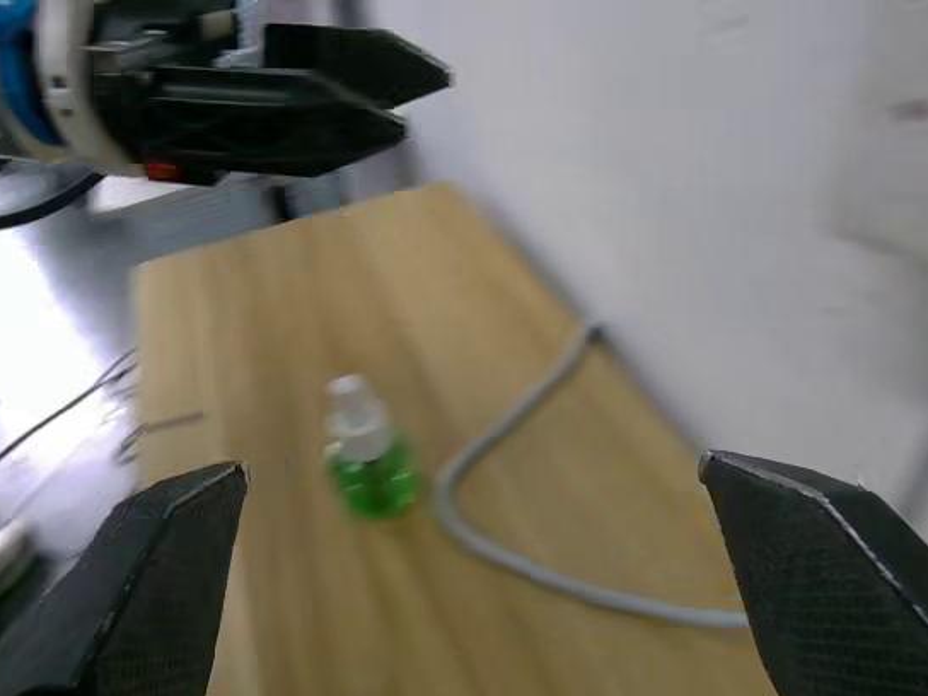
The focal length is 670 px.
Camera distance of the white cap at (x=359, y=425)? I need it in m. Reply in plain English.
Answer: The white cap at (x=359, y=425) lies at roughly 0.304 m from the camera.
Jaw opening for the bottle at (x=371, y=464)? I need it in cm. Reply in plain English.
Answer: The breadth of the bottle at (x=371, y=464) is about 3.8 cm.
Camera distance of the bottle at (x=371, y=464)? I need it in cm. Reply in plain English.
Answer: In camera coordinates, the bottle at (x=371, y=464) has a depth of 31.9 cm.
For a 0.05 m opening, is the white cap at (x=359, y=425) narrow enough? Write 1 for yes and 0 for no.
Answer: 1
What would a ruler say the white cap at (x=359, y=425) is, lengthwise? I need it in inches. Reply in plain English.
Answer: Measured along its longest side, the white cap at (x=359, y=425) is about 1.6 in.
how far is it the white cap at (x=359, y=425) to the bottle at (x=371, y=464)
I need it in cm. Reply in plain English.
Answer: The vector from the white cap at (x=359, y=425) to the bottle at (x=371, y=464) has a length of 2.5 cm.
